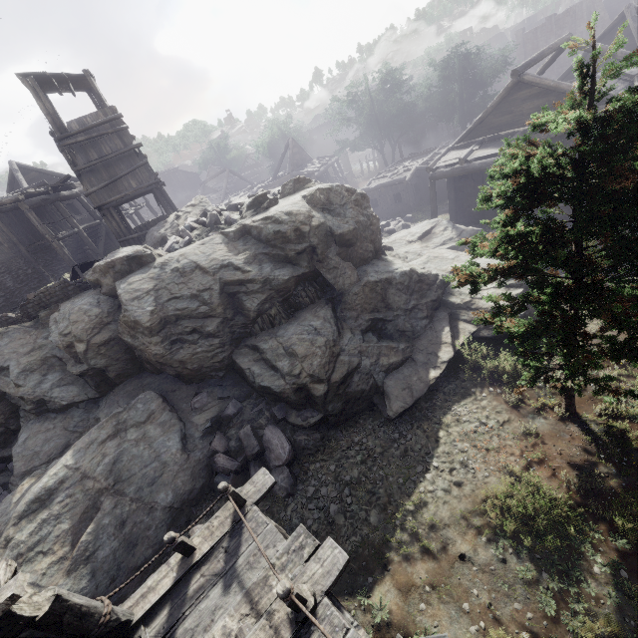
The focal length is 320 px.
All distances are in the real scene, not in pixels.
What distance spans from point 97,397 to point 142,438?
404cm

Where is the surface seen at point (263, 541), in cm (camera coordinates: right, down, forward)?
(-100, 401, 575)

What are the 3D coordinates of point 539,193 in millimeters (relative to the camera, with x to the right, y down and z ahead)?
(3926, -2224, 5672)

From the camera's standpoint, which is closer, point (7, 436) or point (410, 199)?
point (7, 436)

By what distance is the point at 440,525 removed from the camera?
7293mm

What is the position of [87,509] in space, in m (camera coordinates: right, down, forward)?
(-6.15, 5.06, 8.46)

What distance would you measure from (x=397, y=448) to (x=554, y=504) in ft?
12.2

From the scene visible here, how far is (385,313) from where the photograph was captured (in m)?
12.1

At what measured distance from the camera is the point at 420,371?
1059 centimetres

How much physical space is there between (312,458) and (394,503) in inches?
111

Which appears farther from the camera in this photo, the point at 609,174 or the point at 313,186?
the point at 313,186

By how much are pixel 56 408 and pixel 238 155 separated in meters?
70.4

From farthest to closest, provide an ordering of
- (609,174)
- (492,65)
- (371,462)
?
1. (492,65)
2. (371,462)
3. (609,174)

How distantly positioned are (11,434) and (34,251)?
40.7 ft

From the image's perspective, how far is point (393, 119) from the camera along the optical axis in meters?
40.1

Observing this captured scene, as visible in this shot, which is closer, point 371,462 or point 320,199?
point 371,462

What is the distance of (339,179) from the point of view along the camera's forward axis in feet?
130

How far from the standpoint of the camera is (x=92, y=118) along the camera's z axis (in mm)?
16312

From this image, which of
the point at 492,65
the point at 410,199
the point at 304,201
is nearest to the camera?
the point at 304,201

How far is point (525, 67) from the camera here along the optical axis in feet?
51.6

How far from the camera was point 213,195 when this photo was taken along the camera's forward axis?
39.1 metres

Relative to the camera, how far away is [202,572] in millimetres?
5633

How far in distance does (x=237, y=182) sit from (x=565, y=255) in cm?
6087
